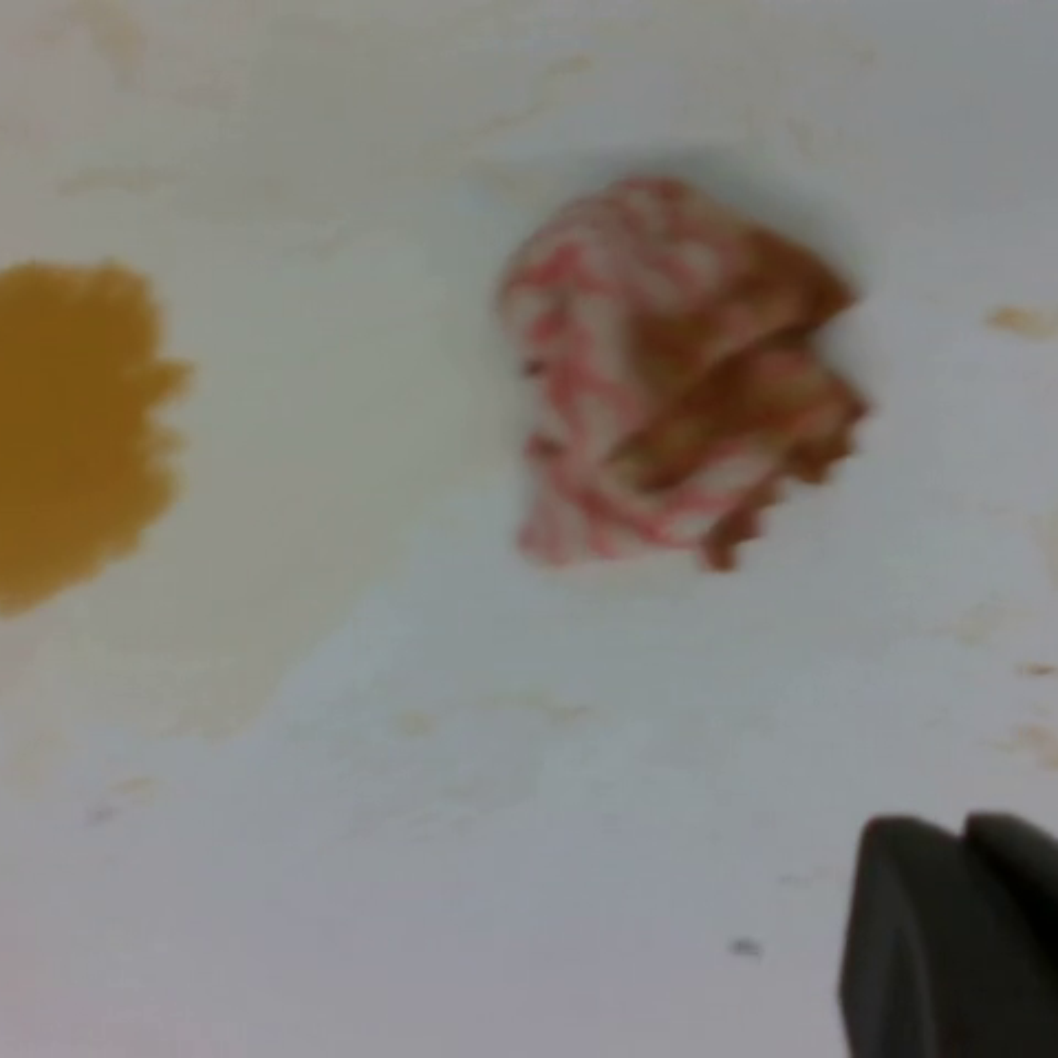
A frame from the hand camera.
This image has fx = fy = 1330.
[INFO] the cloth long side: 0.114 metres
[INFO] object width the cloth: 0.080 metres
